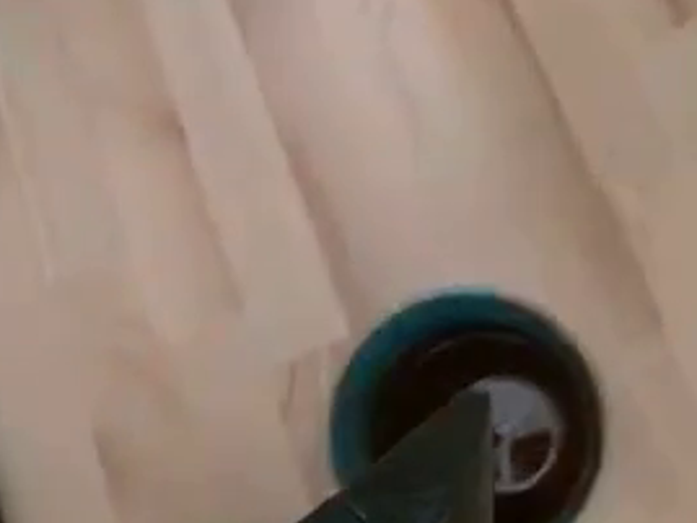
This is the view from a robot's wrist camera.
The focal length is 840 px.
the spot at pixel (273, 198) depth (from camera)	45 centimetres
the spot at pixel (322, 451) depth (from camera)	41 centimetres
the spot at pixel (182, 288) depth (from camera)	45 centimetres
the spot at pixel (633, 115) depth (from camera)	40 centimetres
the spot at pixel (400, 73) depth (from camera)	44 centimetres
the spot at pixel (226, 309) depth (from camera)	44 centimetres
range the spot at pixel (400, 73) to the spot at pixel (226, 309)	15 centimetres
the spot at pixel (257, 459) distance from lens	42 centimetres
